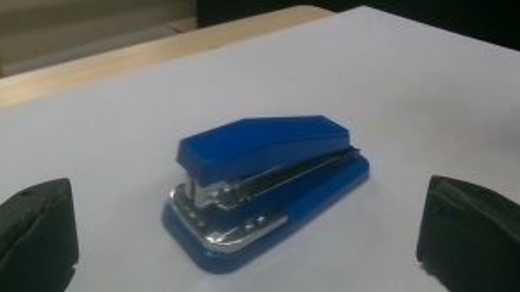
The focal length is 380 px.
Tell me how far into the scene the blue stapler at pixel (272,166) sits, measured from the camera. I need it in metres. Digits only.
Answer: 0.194
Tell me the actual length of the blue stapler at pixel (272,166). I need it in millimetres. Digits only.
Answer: 118
